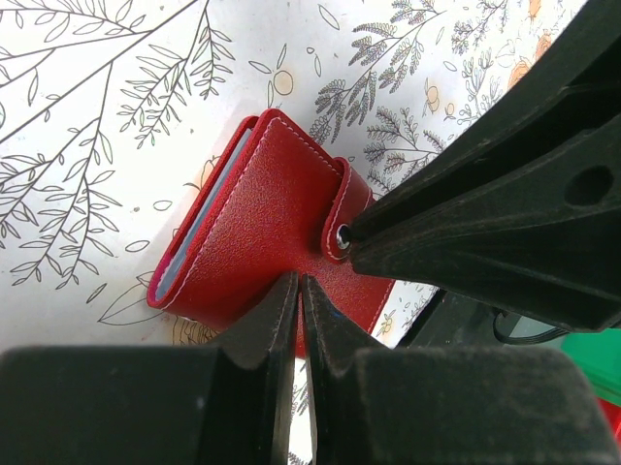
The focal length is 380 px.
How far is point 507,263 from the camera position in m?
0.11

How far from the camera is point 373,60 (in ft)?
0.56

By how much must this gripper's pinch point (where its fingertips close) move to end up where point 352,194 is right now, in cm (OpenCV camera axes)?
(2.2, -3.5, 0.4)

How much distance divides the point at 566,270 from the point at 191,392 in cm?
10.8

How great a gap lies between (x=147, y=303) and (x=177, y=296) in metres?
0.01

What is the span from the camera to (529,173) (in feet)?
0.30

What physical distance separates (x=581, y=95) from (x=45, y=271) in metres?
0.15

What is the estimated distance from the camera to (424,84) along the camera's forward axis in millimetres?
199

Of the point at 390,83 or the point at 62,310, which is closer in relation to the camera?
the point at 62,310

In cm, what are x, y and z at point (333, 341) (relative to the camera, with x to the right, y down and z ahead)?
(0.6, 2.3, 8.2)

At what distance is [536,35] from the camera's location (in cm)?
26.5

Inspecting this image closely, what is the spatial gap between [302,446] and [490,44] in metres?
0.26

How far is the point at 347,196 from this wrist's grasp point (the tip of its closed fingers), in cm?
3.9

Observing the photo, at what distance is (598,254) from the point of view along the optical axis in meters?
0.10

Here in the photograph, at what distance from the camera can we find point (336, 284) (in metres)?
0.16

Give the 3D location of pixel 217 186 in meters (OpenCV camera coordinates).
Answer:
(-0.029, -0.017, 0.131)

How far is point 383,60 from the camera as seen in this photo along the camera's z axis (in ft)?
0.58

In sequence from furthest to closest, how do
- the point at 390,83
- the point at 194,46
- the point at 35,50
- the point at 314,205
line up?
the point at 390,83 → the point at 314,205 → the point at 194,46 → the point at 35,50

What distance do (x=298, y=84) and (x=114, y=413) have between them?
14.1cm

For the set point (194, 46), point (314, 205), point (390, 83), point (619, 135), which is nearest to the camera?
point (619, 135)

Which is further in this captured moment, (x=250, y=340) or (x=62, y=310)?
(x=62, y=310)

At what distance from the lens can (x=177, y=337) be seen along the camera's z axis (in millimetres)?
139

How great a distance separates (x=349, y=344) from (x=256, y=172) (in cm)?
7.0

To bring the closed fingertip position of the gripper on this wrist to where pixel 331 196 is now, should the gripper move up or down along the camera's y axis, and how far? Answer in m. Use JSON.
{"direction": "up", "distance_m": 0.034}

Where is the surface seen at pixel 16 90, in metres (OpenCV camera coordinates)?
(-0.073, -0.037, 0.096)

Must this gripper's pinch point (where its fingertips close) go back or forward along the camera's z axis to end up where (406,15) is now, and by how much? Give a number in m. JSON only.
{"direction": "forward", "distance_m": 0.030}

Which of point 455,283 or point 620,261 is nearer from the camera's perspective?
point 620,261
